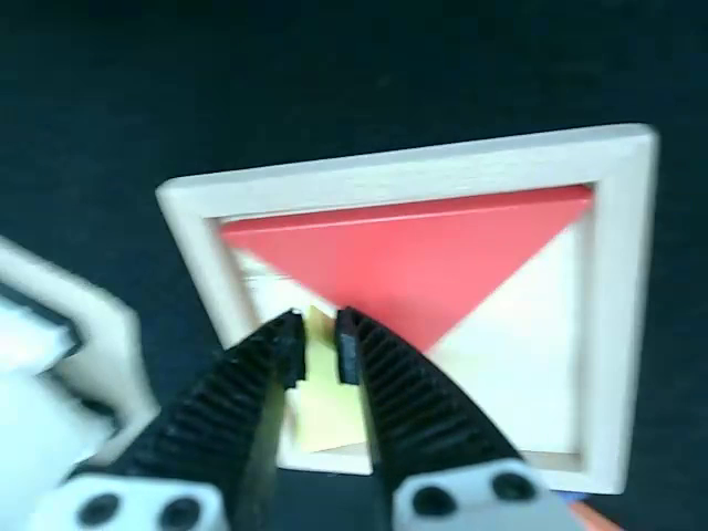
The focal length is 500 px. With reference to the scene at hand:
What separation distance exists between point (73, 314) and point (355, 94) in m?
0.139

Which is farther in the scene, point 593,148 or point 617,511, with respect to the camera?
point 617,511

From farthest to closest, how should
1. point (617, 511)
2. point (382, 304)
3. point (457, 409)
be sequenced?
point (617, 511), point (382, 304), point (457, 409)

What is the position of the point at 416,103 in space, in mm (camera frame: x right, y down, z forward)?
(17, -37, 122)

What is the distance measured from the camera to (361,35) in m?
0.116

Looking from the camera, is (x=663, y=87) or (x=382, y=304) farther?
(x=382, y=304)

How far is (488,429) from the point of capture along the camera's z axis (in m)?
0.090

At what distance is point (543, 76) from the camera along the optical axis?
0.371 ft

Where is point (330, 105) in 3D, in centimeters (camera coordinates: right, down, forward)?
(-0.4, -3.8, 12.6)

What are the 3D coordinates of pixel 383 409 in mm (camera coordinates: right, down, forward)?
(7, 29, 97)

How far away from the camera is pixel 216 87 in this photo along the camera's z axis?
129 mm

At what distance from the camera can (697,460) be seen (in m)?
0.171

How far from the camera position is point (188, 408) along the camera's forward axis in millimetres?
95

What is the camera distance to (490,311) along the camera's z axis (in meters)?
0.150

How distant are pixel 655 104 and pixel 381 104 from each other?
0.062 m

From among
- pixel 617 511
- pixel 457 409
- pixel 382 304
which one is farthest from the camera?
pixel 617 511

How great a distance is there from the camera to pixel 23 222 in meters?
0.168

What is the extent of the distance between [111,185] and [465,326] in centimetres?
11.6

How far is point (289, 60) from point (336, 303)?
0.072 metres

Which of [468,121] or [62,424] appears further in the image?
[62,424]

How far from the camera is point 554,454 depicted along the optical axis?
0.579 feet

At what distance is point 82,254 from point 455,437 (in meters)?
0.141

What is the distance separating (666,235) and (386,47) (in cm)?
8.5
